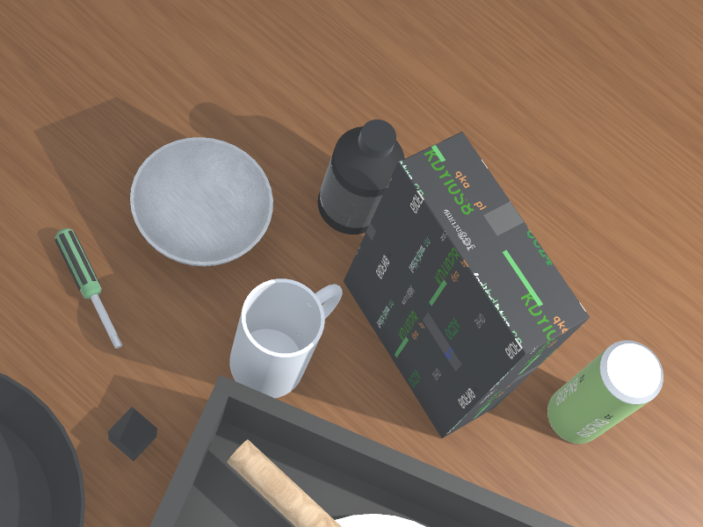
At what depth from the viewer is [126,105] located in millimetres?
1070

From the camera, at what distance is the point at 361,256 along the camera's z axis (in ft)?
3.194

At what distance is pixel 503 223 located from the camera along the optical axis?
32.50 inches

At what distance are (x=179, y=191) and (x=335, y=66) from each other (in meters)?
0.210

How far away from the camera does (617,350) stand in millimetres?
911

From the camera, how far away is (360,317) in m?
1.029

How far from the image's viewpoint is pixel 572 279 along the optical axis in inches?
42.61

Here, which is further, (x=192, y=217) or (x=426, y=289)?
(x=192, y=217)

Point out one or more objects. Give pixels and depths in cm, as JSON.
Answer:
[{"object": "bowl", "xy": [201, 201], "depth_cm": 104.1}, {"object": "bottle", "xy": [358, 176], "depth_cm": 97.1}]

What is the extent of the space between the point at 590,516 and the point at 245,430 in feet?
1.009

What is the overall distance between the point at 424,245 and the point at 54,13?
0.473m

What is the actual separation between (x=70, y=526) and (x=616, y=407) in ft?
1.435

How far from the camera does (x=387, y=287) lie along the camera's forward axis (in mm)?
954

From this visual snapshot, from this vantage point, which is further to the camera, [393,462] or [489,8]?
[489,8]

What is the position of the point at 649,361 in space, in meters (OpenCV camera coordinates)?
(0.237, 0.078, 0.913)

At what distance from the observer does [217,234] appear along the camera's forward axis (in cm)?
103.1

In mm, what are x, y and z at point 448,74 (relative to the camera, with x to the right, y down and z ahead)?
(97, -190, 1149)

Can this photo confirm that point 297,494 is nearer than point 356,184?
Yes
